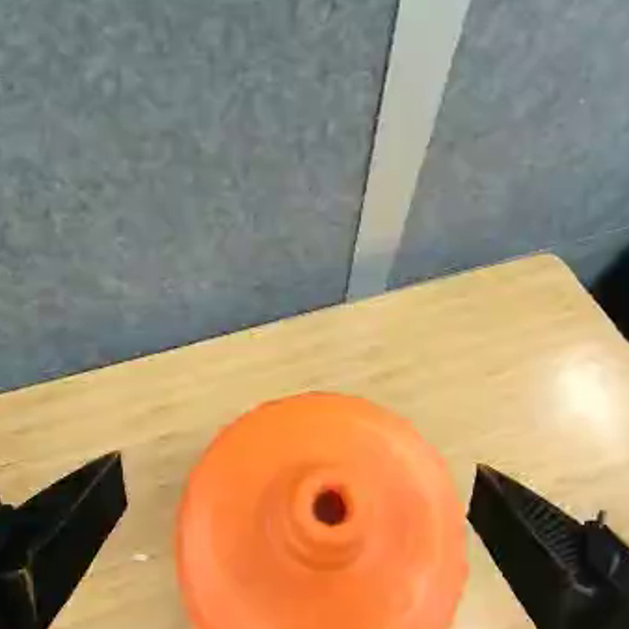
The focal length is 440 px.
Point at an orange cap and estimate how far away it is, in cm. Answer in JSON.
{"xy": [322, 525], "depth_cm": 8.6}
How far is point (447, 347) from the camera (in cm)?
36.3
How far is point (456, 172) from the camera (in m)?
0.333
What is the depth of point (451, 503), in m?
0.103
